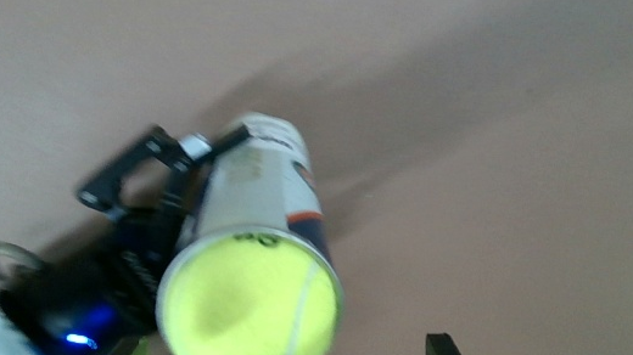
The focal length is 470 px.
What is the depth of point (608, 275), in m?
0.451
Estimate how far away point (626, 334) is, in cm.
47.6
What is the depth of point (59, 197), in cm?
37.8
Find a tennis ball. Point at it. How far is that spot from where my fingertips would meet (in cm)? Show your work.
Where the fingertips would meet: at (288, 343), depth ≈ 16.4 cm
Tennis ball: at (250, 300), depth ≈ 18.1 cm
Ahead = object depth − fingertip depth = 18.1 − 16.4 = 1.7 cm
Right of the fingertips ≈ -1.6 cm
Down from the fingertips ≈ -1.0 cm
Distance = √(ahead² + right² + down²) = √(1.7² + (-1.6)² + (-1.0)²) = 2.5 cm
